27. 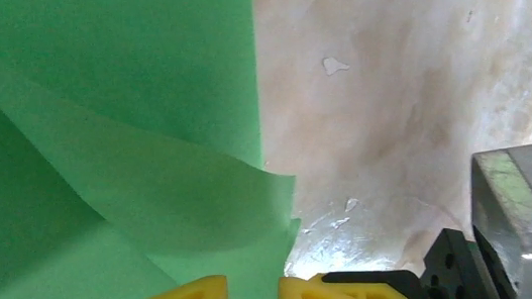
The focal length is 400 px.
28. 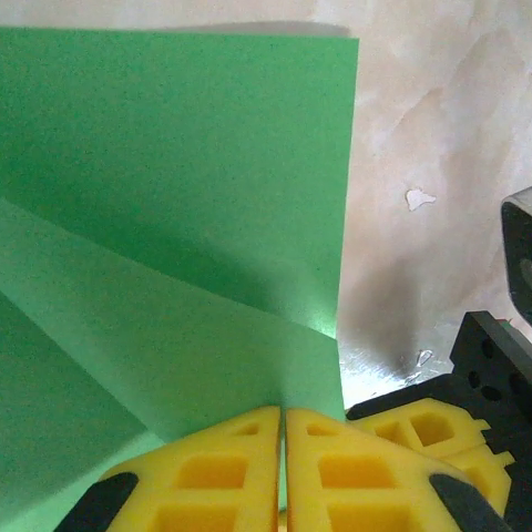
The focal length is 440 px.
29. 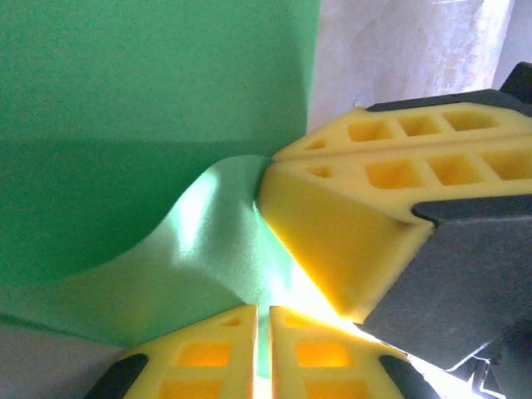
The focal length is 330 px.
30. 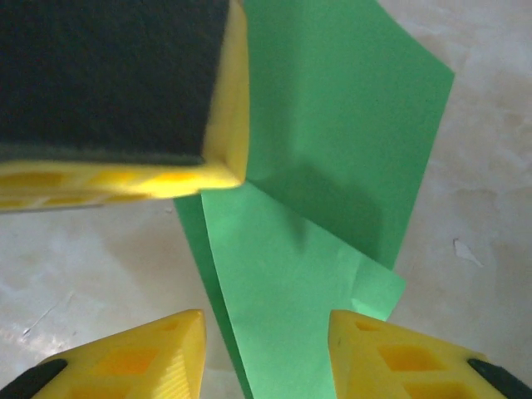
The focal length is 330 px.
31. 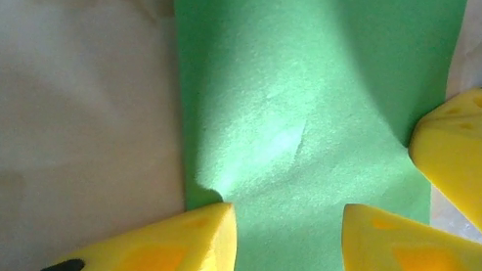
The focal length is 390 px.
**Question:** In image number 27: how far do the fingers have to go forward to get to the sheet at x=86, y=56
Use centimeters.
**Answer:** The forward offset of the sheet at x=86, y=56 from the gripper's fingertips along the gripper's axis is 2.0 cm.

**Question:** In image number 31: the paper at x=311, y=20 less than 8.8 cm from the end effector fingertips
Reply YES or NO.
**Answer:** YES

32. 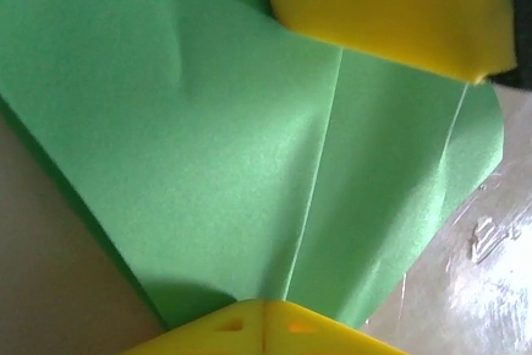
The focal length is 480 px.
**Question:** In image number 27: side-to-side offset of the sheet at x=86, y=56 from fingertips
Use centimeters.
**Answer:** Centering the tool tip on the sheet at x=86, y=56 calls for a sideways translation of 3.8 cm left.

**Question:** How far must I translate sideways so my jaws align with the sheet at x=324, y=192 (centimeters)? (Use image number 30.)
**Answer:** To line the gripper up with the sheet at x=324, y=192, it needs to move 2.4 cm right.

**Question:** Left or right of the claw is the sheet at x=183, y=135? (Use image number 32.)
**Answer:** With respect to the fingers, the sheet at x=183, y=135 is located on the left.

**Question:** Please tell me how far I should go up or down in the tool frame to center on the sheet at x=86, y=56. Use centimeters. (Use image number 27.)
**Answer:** In the wrist view, the vertical jog that puts the tool tip in line with the sheet at x=86, y=56 is 5.2 cm up.

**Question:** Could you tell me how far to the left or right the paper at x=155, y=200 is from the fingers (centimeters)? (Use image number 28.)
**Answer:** The side offset from the fingertips to the paper at x=155, y=200 works out to 2.3 cm left.

